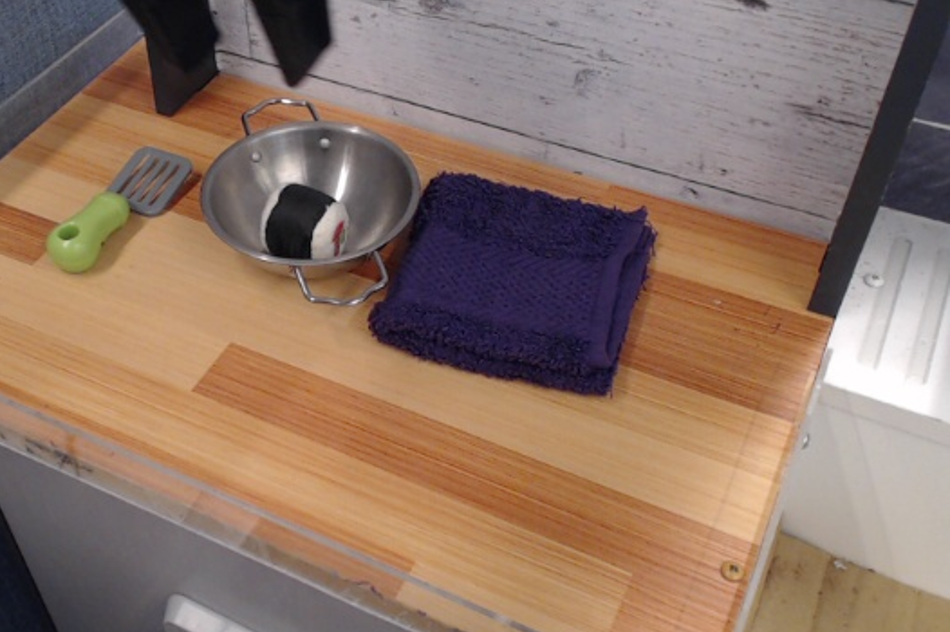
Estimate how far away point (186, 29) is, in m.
0.434
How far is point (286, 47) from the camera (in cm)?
39.5
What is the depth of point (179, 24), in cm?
43.0
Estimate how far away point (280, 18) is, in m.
0.382
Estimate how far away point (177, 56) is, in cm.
43.3
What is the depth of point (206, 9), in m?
0.442
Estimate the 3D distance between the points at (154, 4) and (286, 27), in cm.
6.4
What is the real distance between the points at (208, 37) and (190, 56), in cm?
1.3
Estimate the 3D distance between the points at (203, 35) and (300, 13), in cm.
6.0
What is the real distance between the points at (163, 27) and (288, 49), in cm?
5.9
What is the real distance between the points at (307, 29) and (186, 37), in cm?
5.8
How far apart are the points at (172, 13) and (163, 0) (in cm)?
0.7
